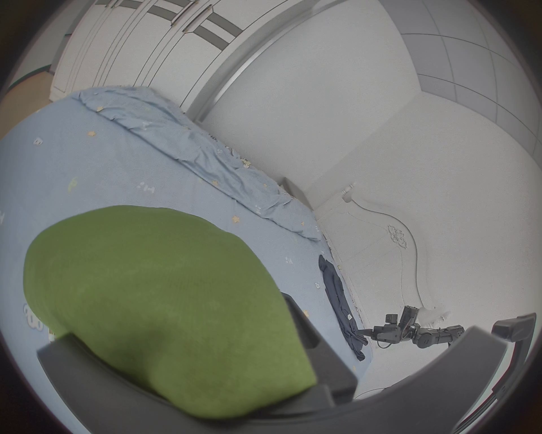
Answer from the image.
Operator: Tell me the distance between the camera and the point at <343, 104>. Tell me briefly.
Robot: Somewhere near 127.8 cm.
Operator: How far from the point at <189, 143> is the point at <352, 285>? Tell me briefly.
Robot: About 140.7 cm apart.
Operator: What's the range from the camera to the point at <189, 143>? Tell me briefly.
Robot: I'd estimate 51.4 cm.
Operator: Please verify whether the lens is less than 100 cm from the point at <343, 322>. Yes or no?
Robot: yes
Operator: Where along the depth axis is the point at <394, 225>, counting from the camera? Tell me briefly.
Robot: 96.4 cm.
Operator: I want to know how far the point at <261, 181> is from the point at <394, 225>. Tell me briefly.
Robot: 109.6 cm or so.
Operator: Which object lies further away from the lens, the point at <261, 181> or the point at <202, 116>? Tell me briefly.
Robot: That's the point at <202, 116>.
